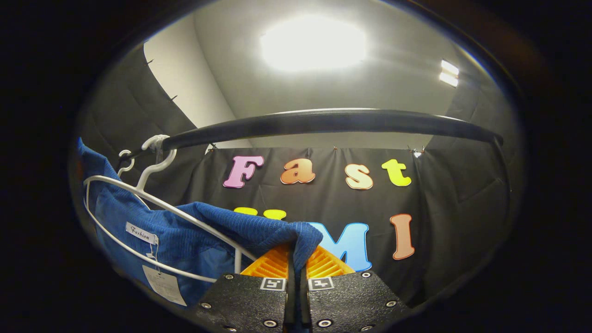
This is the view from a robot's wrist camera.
Along the viewing direction, how far away is the blue jacket near [259, 231]?
Close to 4.7 inches.
distance from camera to the surface at [264, 100]?
About 74.3 inches from the camera.
How far is the surface at [263, 74] beyond the surface at [259, 171] as seen from the camera?
By about 17.4 inches.
Tell me the distance from the viewpoint to the surface at [324, 219].
That's 28.2 inches.
Find the distance between the surface at [229, 260] and the camera.
Close to 5.5 inches.
